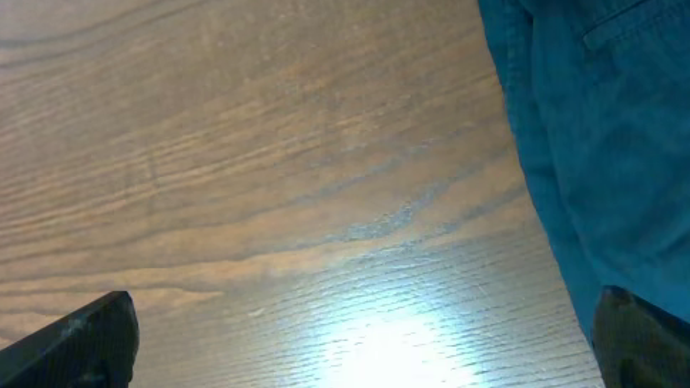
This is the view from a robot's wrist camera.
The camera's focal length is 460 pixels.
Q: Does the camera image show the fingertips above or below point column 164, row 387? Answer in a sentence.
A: In the camera image, the fingertips are above point column 164, row 387.
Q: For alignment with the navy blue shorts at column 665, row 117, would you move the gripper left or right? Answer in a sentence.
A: Aligning the TCP with the navy blue shorts at column 665, row 117 requires a shift to the right.
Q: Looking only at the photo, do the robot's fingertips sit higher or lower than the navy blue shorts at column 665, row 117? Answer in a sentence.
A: The robot's fingertips are lower in the photo.
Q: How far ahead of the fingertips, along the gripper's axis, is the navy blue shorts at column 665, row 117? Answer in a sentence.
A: In the gripper's forward direction, the gap from the tips to the navy blue shorts at column 665, row 117 measures 5.8 in.
